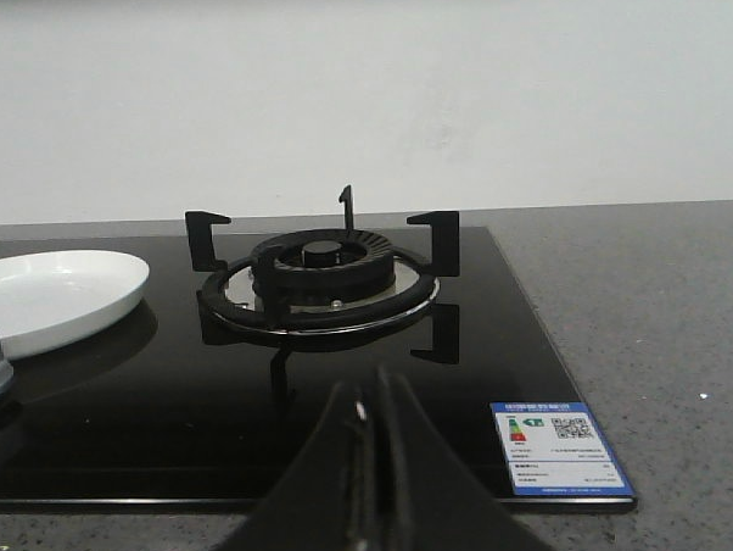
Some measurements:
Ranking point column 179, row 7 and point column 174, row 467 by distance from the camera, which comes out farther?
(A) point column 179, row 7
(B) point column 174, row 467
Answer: (A)
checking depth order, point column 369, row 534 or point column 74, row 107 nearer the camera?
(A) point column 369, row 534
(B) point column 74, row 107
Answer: (A)
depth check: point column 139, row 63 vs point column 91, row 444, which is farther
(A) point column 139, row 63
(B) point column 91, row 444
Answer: (A)
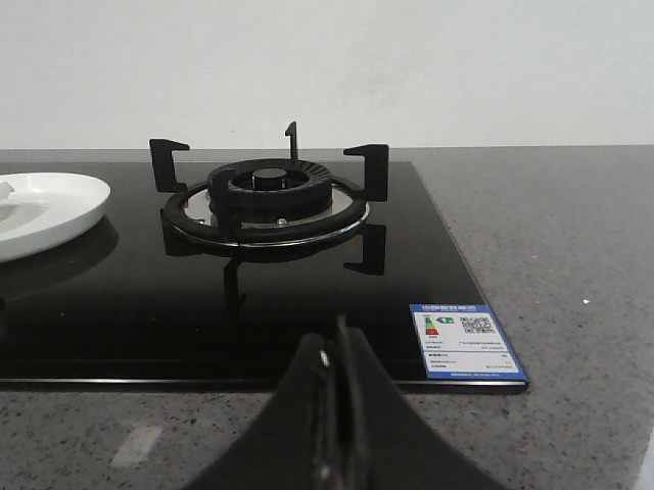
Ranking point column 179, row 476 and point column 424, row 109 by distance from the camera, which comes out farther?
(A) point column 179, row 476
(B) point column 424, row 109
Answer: (B)
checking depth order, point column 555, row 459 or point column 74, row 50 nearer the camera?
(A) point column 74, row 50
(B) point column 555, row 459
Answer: (B)
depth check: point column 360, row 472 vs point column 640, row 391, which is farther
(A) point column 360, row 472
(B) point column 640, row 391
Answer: (B)
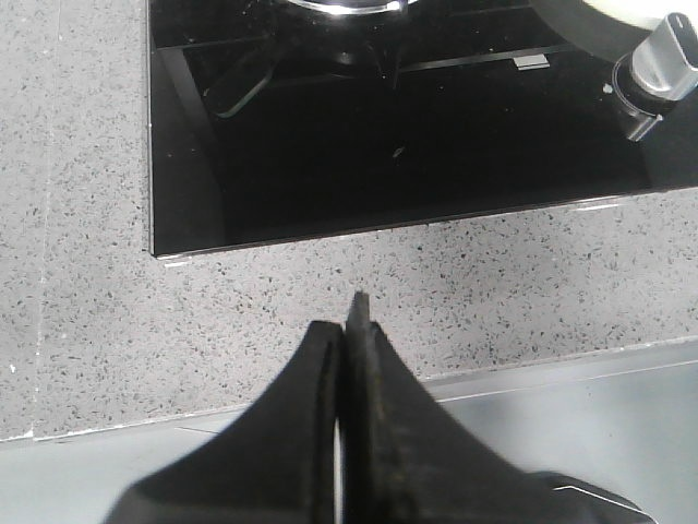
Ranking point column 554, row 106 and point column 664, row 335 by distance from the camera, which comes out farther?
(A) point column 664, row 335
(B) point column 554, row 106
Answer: (B)
